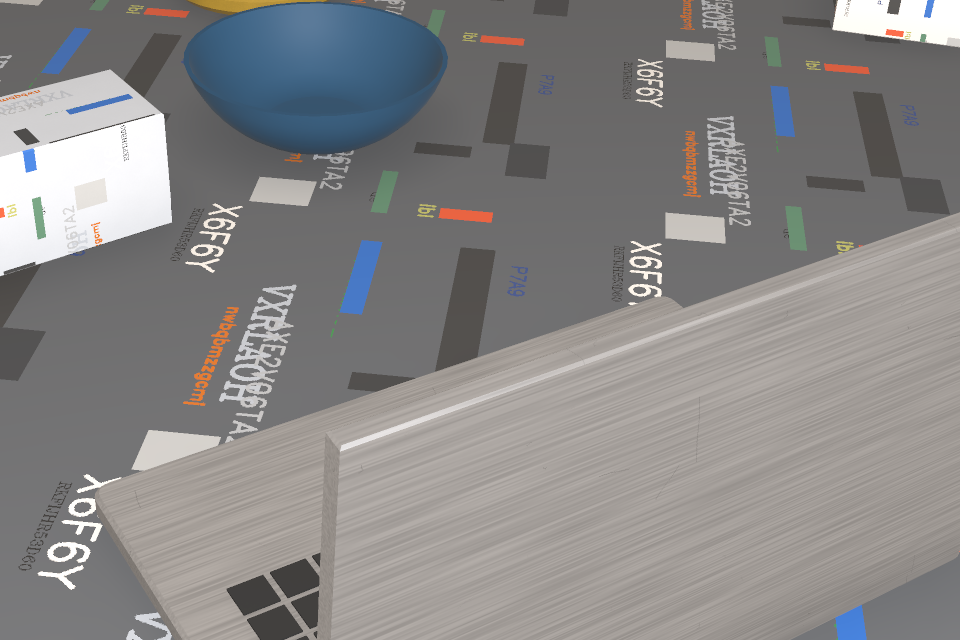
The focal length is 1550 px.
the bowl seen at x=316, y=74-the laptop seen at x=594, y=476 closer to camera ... The laptop
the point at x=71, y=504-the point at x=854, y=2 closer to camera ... The point at x=71, y=504
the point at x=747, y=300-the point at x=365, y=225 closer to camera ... The point at x=747, y=300
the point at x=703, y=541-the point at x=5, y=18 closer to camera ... The point at x=703, y=541
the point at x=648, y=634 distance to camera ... 55.1 cm
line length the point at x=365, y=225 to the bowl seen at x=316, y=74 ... 17.0 cm
